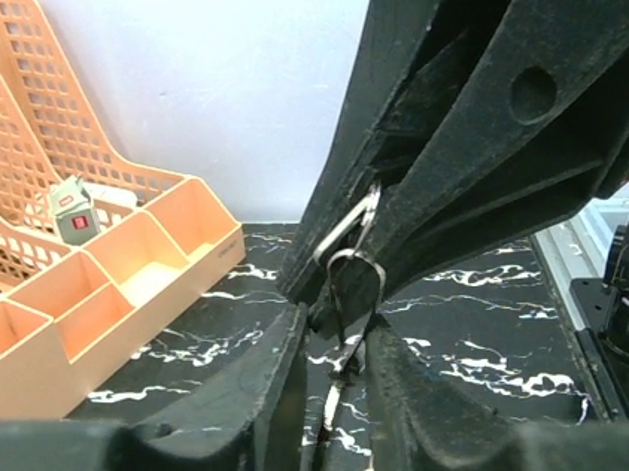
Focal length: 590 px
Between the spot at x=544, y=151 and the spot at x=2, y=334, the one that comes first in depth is the spot at x=544, y=151.
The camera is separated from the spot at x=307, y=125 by 28 inches.
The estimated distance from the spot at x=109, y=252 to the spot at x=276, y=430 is 21 inches.
